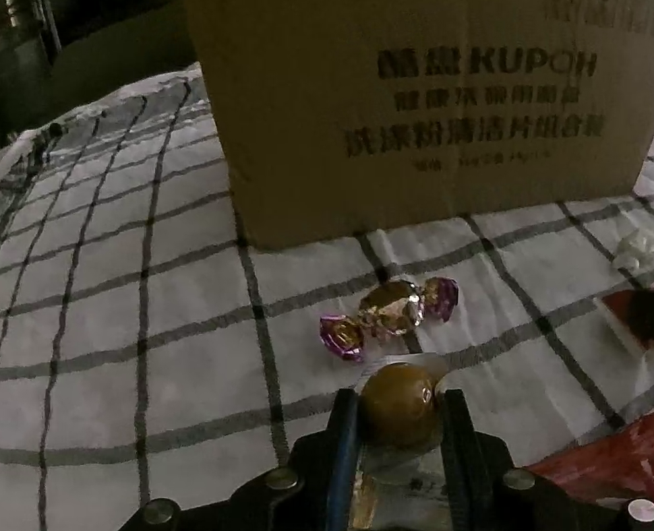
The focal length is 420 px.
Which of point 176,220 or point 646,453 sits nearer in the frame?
point 646,453

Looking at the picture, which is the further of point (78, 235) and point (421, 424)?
point (78, 235)

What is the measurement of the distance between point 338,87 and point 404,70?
0.027 metres

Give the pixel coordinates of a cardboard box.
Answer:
(431, 75)

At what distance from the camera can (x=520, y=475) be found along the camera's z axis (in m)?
0.068

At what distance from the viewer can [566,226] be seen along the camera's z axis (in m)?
0.195

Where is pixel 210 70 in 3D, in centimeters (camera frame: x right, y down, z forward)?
(-4.7, -7.4, 14.1)

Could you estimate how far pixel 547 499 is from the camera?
5.9cm

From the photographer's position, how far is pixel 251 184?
0.181 meters

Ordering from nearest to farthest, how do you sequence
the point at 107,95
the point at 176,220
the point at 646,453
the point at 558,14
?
the point at 646,453 → the point at 558,14 → the point at 176,220 → the point at 107,95

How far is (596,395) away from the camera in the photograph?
127mm

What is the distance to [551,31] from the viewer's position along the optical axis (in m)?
0.135

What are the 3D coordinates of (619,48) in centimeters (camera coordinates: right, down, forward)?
(12.9, -10.6, 13.7)

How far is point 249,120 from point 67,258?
18.1 cm

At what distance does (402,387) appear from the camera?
109 mm

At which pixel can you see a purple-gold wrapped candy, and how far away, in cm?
(391, 314), 15.7 cm

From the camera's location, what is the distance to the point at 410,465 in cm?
11.3

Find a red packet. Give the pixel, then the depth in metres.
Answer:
[613, 458], 0.093 metres

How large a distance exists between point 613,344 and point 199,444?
17.2 cm

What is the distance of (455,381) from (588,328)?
0.215 ft
